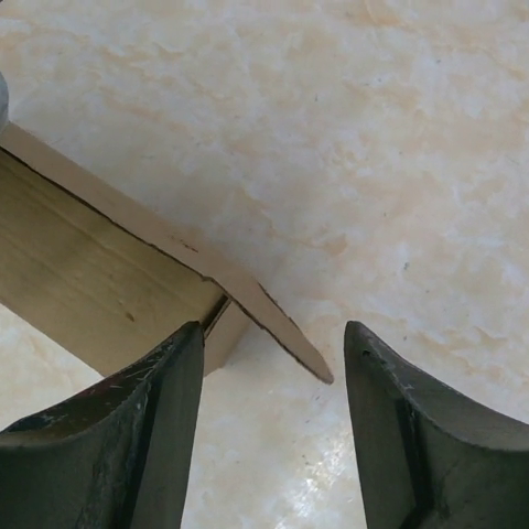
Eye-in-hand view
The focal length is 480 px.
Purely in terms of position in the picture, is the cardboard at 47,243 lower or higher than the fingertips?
higher
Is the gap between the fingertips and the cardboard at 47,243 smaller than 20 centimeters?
yes
